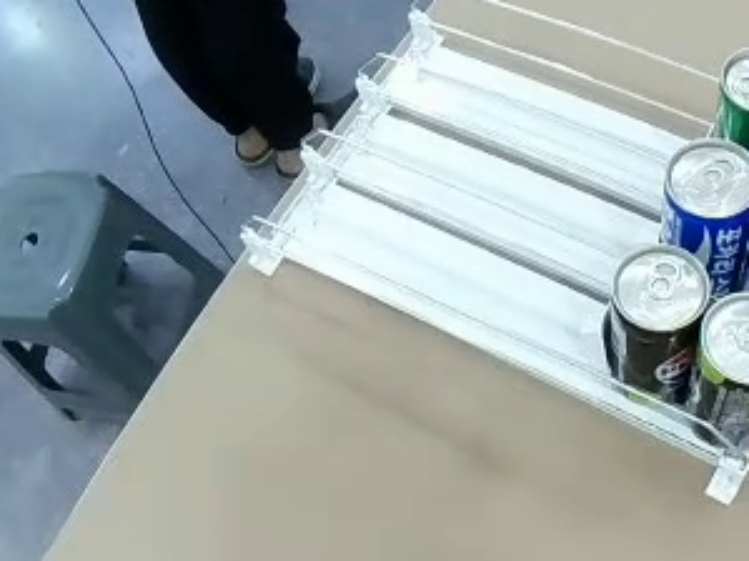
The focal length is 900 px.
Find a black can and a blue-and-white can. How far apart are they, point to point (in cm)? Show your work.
Black can: pixel (665, 286), depth ≈ 46.4 cm
Blue-and-white can: pixel (715, 179), depth ≈ 46.1 cm
Offset across the image ≈ 6.5 cm
Depth offset = 46.4 - 46.1 = 0.3 cm
Distance = √(offset across the image² + depth offset²) = √(6.5² + 0.3²) = 6.5 cm
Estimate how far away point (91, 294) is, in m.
1.27
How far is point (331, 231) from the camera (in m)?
0.64
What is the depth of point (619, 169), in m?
0.63
